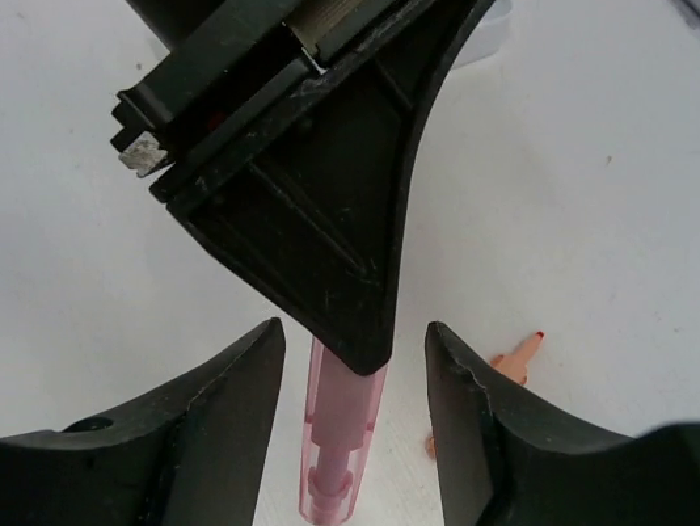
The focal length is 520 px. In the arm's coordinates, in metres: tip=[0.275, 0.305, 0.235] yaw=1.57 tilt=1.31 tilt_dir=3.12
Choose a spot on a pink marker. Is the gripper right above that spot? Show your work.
Pink marker: at (344, 399)
Where the gripper would land: (352, 339)
Offset right in the image ~ -0.002 m
Offset up in the image ~ -0.013 m
Image right, in the arm's axes = (cos(yaw), sin(yaw)) = (cos(1.57), sin(1.57)) = (0.001, 1.000)
Image up, in the arm's axes = (-sin(yaw), cos(yaw)) = (-1.000, 0.001)
Move = offset right * image right + offset up * image up = -0.002 * (0.001, 1.000) + (-0.013) * (-1.000, 0.001) = (0.013, -0.002) m
New position = tip + move = (0.275, 0.305) + (0.013, -0.002) = (0.288, 0.303) m
Distance to move = sqrt(0.013**2 + (-0.002)**2) = 0.013 m
Lined up (within 0.02 m)? 0.013 < 0.02, so yes
